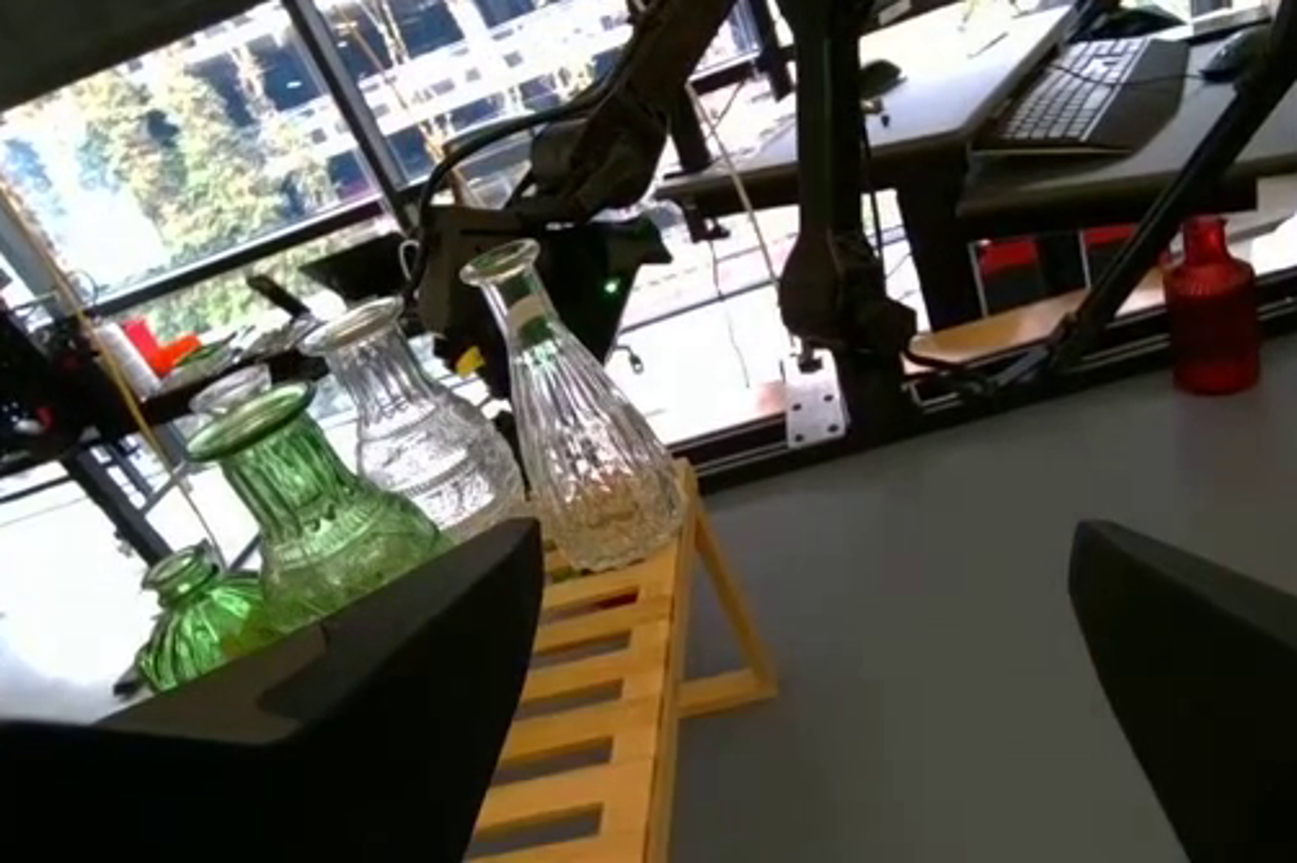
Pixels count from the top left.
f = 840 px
Suppose a calibration error shifted a marker from the green vase at pixel (347, 536) to the red vase at pixel (1210, 280). In which direction is the shift, right or left?
right

If this photo were mirrored horizontally, which would appear on the left, the green vase at pixel (347, 536) or the red vase at pixel (1210, 280)?
the red vase

Of the statements the red vase at pixel (1210, 280) is nearer or the green vase at pixel (347, 536) is nearer, regarding closeness to the lens, which one holds?
the green vase is nearer

